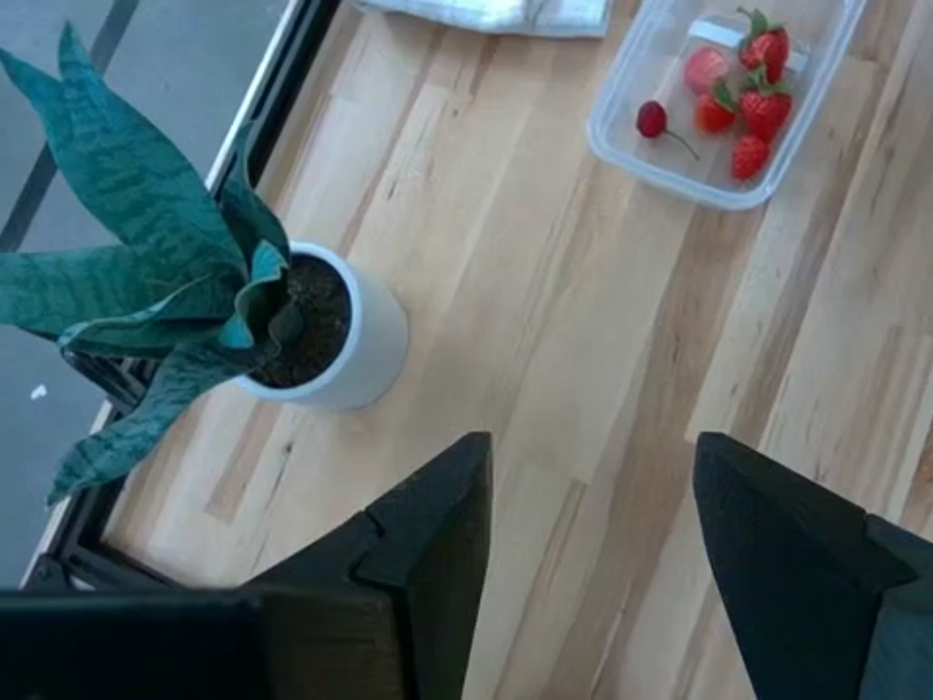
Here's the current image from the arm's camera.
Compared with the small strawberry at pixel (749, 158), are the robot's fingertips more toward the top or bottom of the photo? bottom
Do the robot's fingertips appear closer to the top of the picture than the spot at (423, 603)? yes
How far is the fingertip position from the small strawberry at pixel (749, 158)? 0.346 meters
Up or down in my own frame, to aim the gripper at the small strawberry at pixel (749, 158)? up
